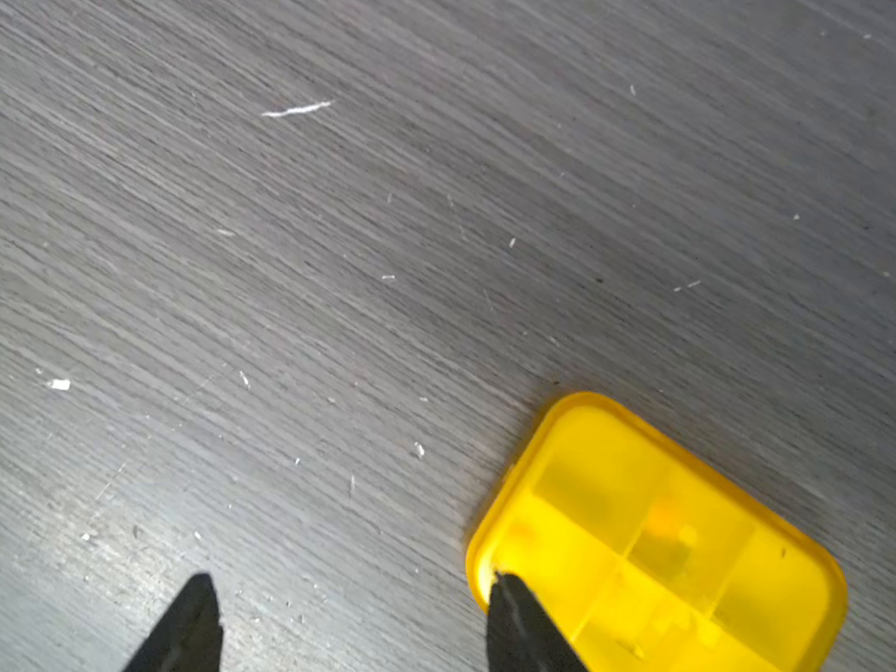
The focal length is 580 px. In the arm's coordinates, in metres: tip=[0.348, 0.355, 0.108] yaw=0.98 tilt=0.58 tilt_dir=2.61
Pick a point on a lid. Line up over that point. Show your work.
Lid: at (694, 598)
Where the gripper would land: (388, 472)
Offset right in the image ≈ 0.087 m
Offset up in the image ≈ -0.027 m
Image right, in the arm's axes = (cos(yaw), sin(yaw)) = (cos(0.98), sin(0.98)) = (0.557, 0.830)
Image up, in the arm's axes = (-sin(yaw), cos(yaw)) = (-0.830, 0.557)
Move = offset right * image right + offset up * image up = 0.087 * (0.557, 0.830) + (-0.027) * (-0.830, 0.557) = (0.071, 0.057) m
New position = tip + move = (0.348, 0.355) + (0.071, 0.057) = (0.419, 0.412) m
Distance to move = sqrt(0.071^2 + 0.057^2) = 0.091 m
Lined up before moving (within 0.02 m)? 0.091 >= 0.02, so no
